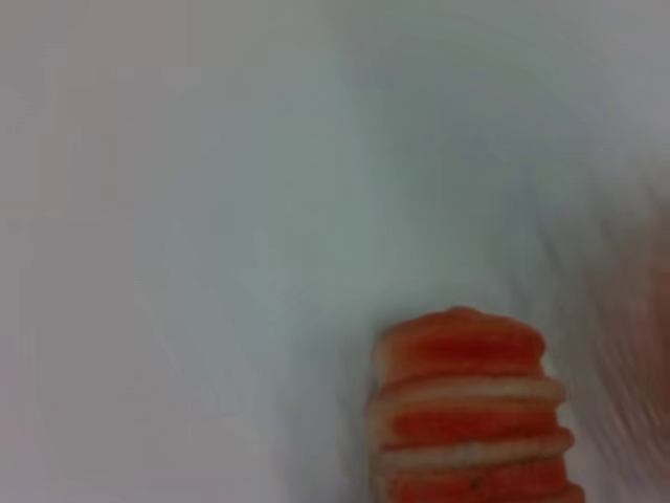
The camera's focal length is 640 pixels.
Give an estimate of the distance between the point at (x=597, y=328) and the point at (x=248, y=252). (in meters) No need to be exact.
0.13 meters.
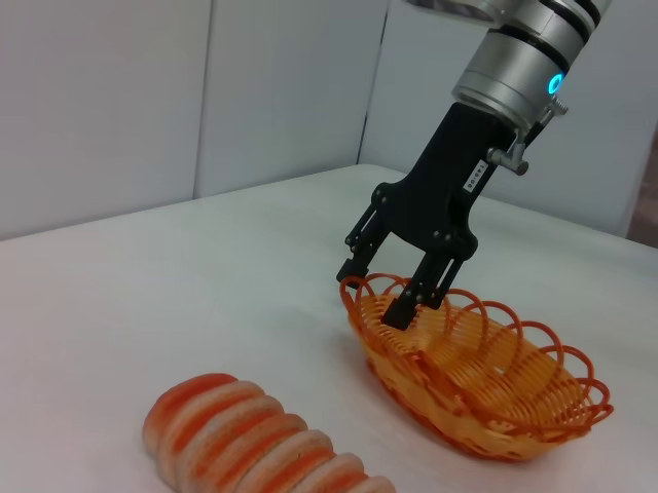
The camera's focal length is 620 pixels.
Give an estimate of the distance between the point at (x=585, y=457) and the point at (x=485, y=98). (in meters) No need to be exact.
0.21 meters.
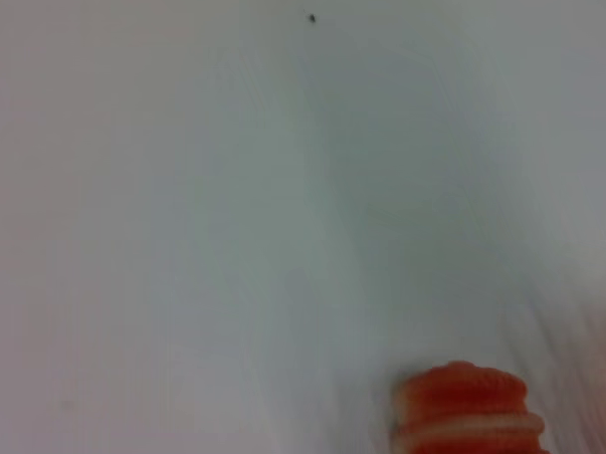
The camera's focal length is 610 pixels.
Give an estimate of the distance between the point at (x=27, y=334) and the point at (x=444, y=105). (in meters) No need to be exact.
0.24 meters.
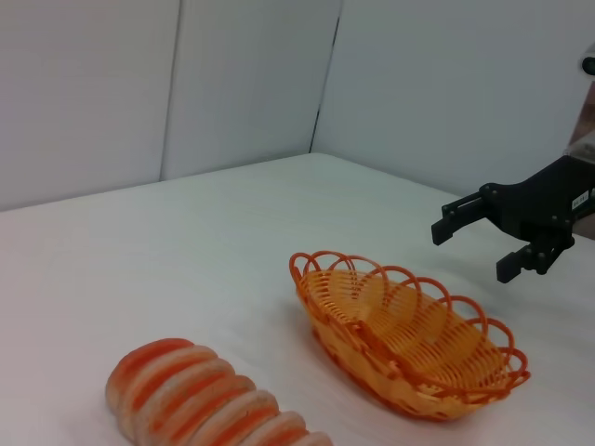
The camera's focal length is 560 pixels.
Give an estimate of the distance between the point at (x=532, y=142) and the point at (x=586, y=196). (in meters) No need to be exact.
0.39 meters.
